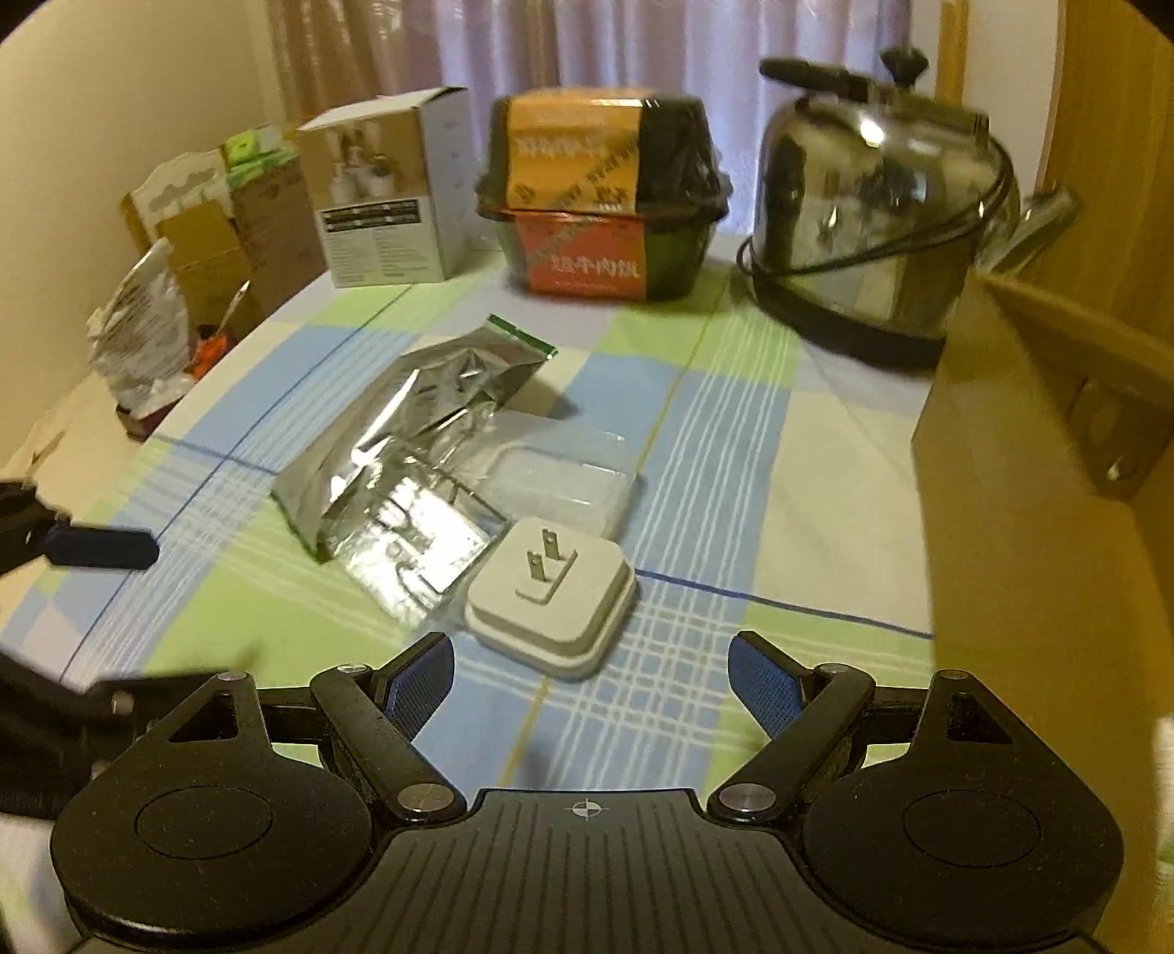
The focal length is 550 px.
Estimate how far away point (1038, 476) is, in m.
0.143
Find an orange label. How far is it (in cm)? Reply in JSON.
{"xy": [585, 256], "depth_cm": 40.3}
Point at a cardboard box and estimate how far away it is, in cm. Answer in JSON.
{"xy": [389, 164], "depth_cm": 39.5}
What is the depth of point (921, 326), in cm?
33.1
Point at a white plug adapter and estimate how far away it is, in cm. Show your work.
Pixel: (552, 597)
Edge pixels: (485, 563), (620, 627)
Size in pixels = sqrt((620 - 485)^2 + (627 - 563)^2) = 149 px
Real size: about 6.5 cm
Depth = focal length * real size / size in pixels = 550 * 6.5 / 149 = 24.0 cm
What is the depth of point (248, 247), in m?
0.881
